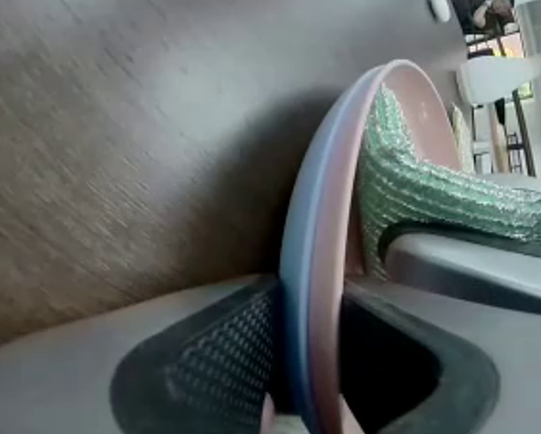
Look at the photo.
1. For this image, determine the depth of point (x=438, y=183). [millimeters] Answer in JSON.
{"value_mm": 95}
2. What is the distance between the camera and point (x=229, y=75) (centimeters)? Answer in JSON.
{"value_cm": 10.9}
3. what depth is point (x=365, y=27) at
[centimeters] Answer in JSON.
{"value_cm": 19.6}
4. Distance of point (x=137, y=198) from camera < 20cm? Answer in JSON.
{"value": true}
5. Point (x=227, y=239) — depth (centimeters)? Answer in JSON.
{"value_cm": 11.1}
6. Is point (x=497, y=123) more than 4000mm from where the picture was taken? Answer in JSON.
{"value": false}
